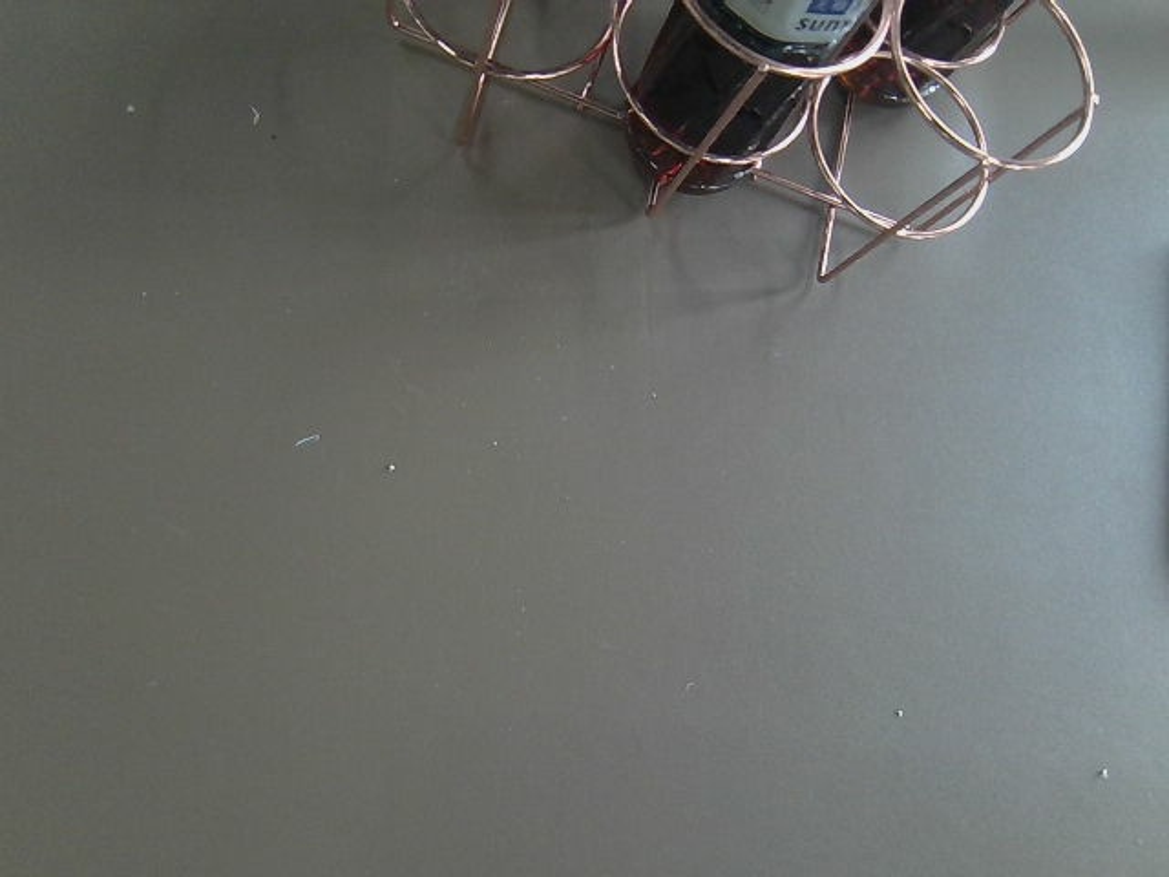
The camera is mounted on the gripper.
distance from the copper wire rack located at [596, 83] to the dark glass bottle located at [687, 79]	8 cm
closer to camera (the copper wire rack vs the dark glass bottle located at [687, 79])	the dark glass bottle
